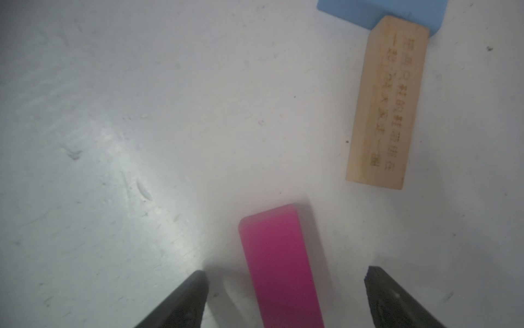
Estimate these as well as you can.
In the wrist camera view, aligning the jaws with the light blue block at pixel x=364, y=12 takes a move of 4.3 centimeters to the right and 11.0 centimeters up.
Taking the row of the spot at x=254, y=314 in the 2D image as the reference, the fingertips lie above it.
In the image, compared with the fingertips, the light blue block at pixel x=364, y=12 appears higher.
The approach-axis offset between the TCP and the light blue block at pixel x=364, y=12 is 5.0 centimeters.
